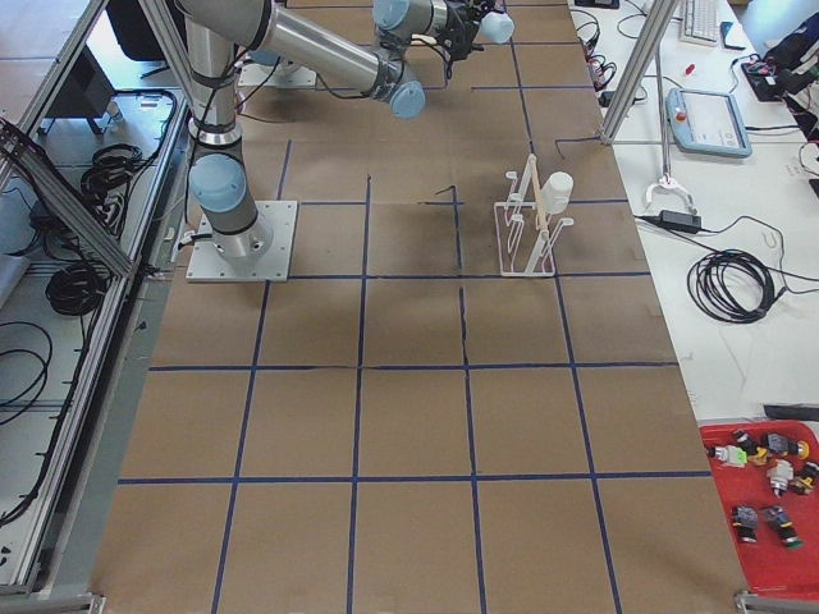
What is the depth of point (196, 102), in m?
1.01
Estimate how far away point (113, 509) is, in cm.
91.4
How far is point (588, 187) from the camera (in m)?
1.32
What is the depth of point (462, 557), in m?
0.88
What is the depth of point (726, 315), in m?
1.20
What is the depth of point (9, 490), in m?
1.56
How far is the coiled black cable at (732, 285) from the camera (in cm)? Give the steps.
Physical span ≈ 21.5 cm
Endpoints: (689, 285), (776, 285)
Span in pixels = 776 - 689 = 87 px
Focal length ≈ 470 px
Distance from the camera = focal length * physical span / span in pixels = 470 * 21.5 / 87 = 116.1 cm
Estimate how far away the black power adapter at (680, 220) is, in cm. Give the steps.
Physical span ≈ 11.2 cm
Endpoints: (660, 217), (700, 224)
Span in pixels = sqrt((700 - 660)^2 + (224 - 217)^2) = 41 px
Distance from the camera = focal length * physical span / span in pixels = 470 * 11.2 / 41 = 128.4 cm
